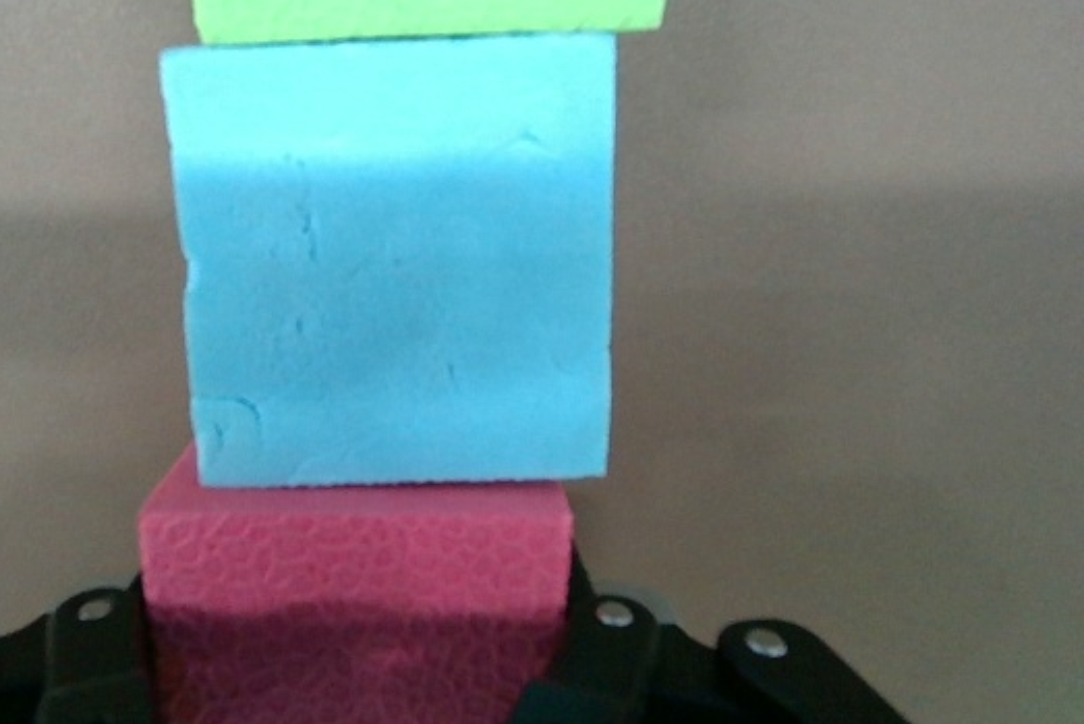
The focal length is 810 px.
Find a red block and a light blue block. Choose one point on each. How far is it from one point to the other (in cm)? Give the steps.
Red block: pixel (382, 615), depth ≈ 11.4 cm
Light blue block: pixel (394, 206), depth ≈ 10.3 cm
Difference in the image plane ≈ 5.8 cm
Depth difference = 11.4 - 10.3 = 1.1 cm
Straight-line distance = √(difference in the image plane² + depth difference²) = √(5.8² + 1.1²) = 5.9 cm
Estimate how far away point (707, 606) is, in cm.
17.9
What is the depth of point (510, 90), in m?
0.099
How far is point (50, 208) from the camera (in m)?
0.162
